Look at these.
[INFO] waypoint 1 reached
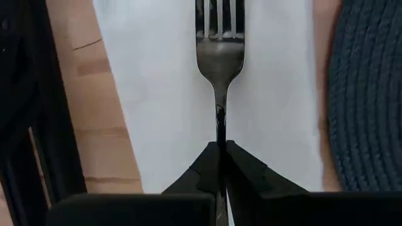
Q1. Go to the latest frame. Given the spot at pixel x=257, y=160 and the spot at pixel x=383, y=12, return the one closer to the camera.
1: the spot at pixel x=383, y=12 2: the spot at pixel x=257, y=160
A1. 2: the spot at pixel x=257, y=160

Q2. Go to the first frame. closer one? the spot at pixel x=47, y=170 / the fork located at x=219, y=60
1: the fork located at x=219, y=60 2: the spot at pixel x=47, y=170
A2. 1: the fork located at x=219, y=60

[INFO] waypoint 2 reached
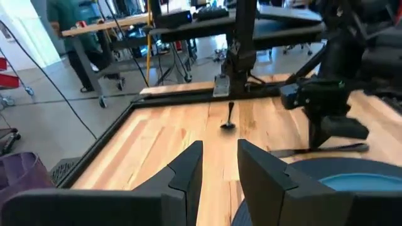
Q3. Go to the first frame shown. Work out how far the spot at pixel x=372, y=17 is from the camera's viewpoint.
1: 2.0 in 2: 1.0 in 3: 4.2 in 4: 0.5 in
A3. 3: 4.2 in

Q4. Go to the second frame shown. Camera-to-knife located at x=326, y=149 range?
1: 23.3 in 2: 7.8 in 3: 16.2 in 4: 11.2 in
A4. 3: 16.2 in

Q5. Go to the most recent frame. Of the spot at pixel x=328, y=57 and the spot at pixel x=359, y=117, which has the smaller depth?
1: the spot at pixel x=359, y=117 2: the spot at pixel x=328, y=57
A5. 2: the spot at pixel x=328, y=57

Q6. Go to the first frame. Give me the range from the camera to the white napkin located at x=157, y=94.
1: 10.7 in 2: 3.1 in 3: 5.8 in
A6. 3: 5.8 in

